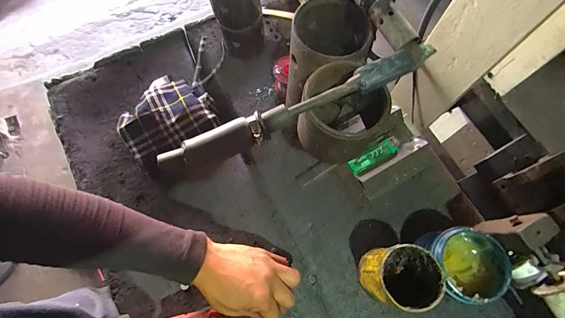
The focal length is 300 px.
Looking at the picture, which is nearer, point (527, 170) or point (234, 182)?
point (234, 182)

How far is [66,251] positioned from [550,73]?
7.223ft

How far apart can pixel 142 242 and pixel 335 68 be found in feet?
0.93

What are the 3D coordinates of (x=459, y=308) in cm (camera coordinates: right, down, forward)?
(26.1, 22.0, 44.5)

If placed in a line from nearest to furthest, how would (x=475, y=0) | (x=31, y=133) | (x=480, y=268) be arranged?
(x=480, y=268) < (x=475, y=0) < (x=31, y=133)

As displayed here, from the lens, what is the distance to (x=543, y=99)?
1.59 metres

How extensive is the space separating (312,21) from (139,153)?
1.177 feet

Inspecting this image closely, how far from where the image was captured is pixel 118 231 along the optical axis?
1.088ft

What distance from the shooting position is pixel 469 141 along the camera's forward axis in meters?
1.51

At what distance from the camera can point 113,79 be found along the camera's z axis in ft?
1.96

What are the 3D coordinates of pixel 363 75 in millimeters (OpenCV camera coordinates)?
(77, -79, 287)

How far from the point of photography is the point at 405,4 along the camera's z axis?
198.7 cm

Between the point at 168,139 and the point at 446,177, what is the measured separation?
47.8 centimetres

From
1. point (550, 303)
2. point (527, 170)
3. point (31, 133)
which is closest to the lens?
point (550, 303)

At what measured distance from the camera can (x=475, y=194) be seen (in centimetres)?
69.6

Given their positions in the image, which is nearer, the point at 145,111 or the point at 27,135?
the point at 145,111

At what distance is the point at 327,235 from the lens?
483 millimetres

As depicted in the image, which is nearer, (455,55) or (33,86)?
(455,55)

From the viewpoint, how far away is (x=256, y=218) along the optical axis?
1.622 ft

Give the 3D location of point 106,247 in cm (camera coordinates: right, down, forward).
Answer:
(-19.2, 9.6, 32.9)

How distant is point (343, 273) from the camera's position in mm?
465

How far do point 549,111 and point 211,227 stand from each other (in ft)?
6.24

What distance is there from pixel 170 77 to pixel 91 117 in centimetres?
16.5
